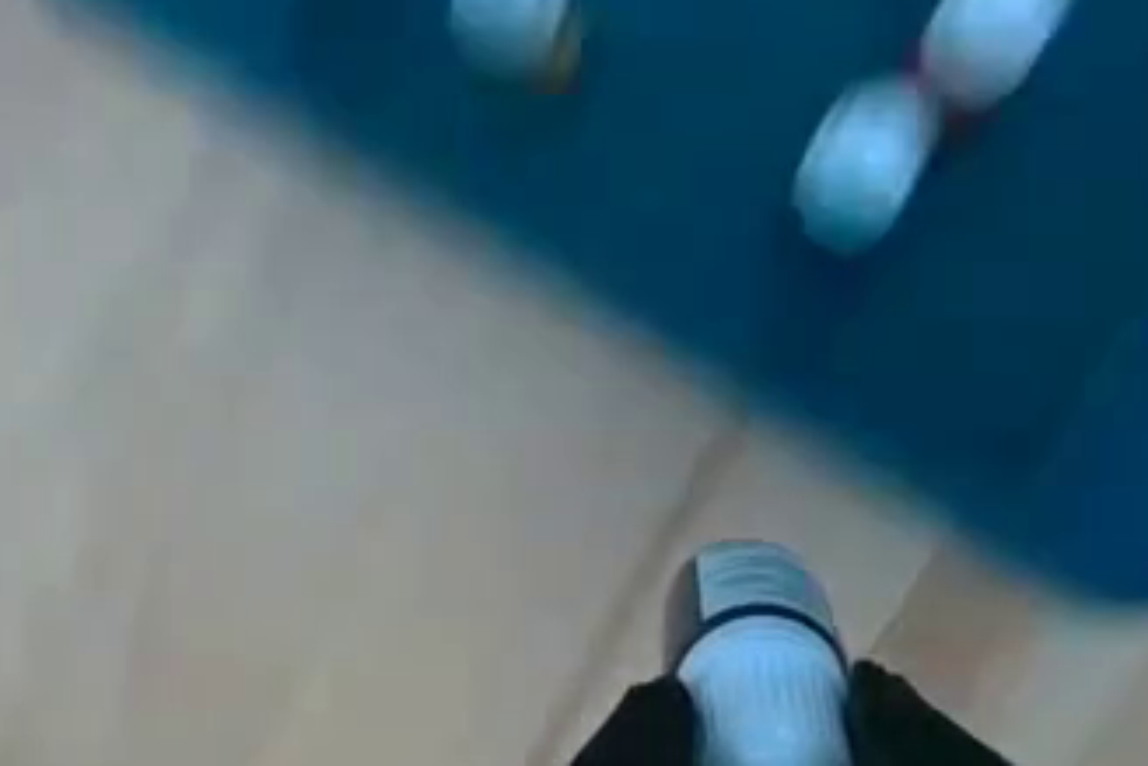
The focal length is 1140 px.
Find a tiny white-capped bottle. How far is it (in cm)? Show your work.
Pixel: (761, 711)
Edges: (698, 710), (845, 710)
Span in the image = 845 - 698 = 147 px
Real span ~ 1.3 cm
Distance = focal length * real span / span in the image = 1140 * 1.3 / 147 = 10.1 cm
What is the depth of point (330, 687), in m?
0.218
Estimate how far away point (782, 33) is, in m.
0.206
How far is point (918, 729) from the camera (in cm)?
9.1
